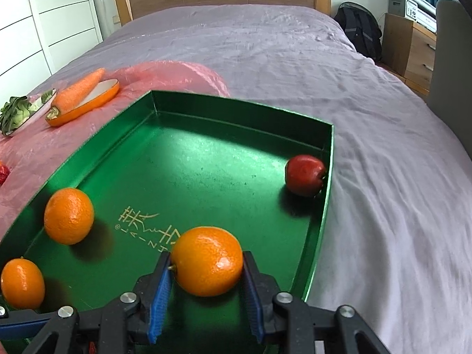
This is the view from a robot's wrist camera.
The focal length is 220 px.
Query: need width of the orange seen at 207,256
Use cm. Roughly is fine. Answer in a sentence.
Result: The span of the orange seen at 207,256 from edge to edge is 4 cm.
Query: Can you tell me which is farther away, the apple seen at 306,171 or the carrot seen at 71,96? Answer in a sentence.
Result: Of the apple seen at 306,171 and the carrot seen at 71,96, the more remote from the camera is the carrot.
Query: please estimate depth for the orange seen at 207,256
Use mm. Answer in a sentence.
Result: Relative to the camera, the orange seen at 207,256 sits at a depth of 98 mm.
